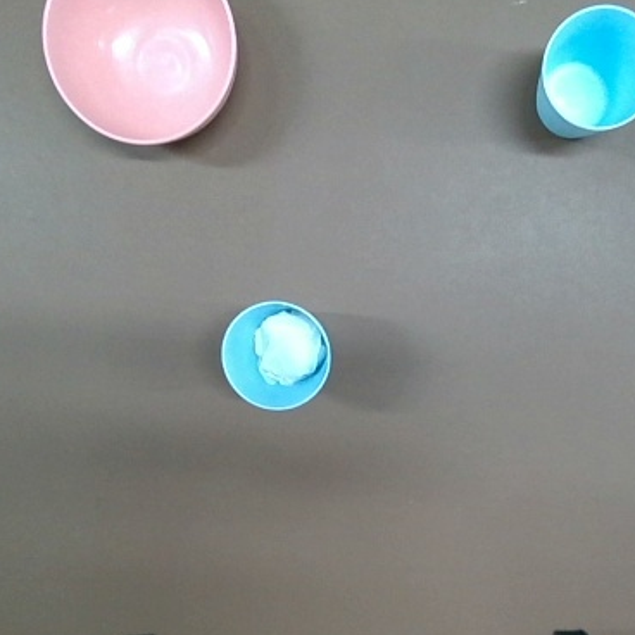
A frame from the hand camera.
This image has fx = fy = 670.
Q: The sky-blue plastic cup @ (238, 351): which way does the pink bowl @ (140, 50) have to move to get there, right or left?
A: Right.
Q: Is the width of the sky-blue plastic cup larger than 10 cm?
A: No.
Q: Which direction on screen, down or up, brings the sky-blue plastic cup to the pink bowl @ (140, 50)?
A: Up.
